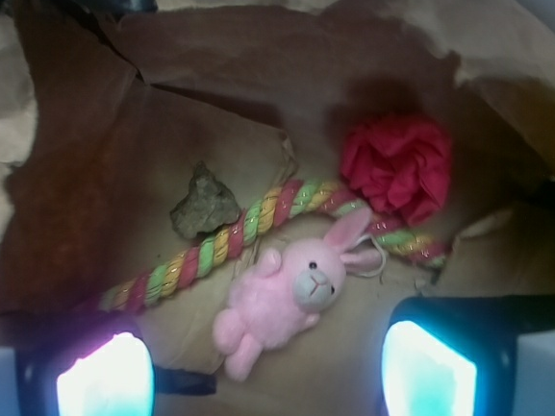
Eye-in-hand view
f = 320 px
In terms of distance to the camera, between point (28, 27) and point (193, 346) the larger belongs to point (193, 346).
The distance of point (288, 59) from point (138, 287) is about 14 centimeters.
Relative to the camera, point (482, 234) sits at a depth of 17 centimeters.
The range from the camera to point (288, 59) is 16 centimeters.
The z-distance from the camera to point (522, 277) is 19 centimeters.
